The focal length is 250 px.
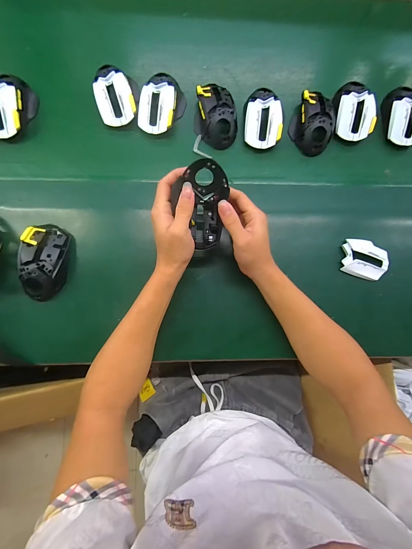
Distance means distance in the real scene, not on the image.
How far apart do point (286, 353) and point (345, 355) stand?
0.086m

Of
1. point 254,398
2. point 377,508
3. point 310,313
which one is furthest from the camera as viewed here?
point 254,398

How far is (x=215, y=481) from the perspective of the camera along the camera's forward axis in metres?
0.336

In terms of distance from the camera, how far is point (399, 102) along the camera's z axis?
44.2 centimetres

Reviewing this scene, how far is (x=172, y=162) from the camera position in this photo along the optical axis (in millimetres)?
441

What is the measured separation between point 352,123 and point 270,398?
1.765ft

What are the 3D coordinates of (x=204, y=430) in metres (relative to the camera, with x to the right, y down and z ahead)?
(-0.002, 0.278, 0.442)

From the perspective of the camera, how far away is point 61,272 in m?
0.394

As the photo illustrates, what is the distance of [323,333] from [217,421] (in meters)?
0.253

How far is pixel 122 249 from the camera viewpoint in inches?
16.72

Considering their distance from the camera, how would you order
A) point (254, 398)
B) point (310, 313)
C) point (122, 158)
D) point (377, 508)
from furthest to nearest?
point (254, 398)
point (122, 158)
point (310, 313)
point (377, 508)

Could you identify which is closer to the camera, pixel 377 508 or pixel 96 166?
pixel 377 508

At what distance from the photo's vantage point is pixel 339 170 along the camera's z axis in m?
0.458

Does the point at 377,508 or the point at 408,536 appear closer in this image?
the point at 408,536

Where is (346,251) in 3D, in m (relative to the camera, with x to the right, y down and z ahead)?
(0.239, -0.039, 0.422)

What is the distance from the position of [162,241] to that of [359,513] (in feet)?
1.200

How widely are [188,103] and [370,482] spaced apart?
601 mm

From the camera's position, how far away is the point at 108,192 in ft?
1.405

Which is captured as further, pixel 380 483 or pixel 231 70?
pixel 231 70

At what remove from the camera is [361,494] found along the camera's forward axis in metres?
0.269

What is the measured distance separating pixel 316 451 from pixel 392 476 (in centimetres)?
33.7

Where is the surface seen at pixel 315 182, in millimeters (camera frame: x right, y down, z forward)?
(199, -167, 451)

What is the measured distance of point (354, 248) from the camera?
422 millimetres
